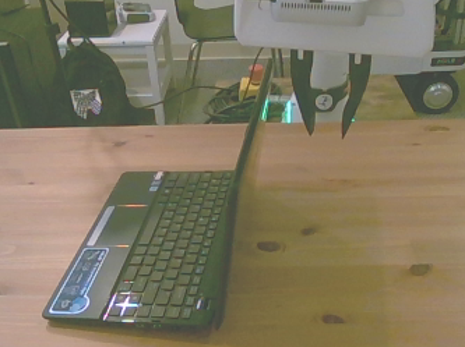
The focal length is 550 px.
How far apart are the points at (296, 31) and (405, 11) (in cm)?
10.6
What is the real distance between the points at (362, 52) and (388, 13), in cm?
4.8
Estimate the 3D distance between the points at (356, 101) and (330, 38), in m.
0.073
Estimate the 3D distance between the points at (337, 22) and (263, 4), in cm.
7.7
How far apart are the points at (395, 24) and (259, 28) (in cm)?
13.6
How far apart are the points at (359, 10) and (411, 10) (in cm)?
4.7
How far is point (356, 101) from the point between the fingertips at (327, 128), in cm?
5.4
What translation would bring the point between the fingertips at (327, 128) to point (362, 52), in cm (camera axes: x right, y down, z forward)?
2.4, -7.2, -6.6
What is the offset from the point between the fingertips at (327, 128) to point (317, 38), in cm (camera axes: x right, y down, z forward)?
-2.0, -8.6, -6.5
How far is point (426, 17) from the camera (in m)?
0.501
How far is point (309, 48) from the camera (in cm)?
56.4
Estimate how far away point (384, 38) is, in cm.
52.3
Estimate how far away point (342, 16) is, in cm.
52.7
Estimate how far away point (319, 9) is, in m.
0.532
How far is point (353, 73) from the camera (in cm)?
55.8
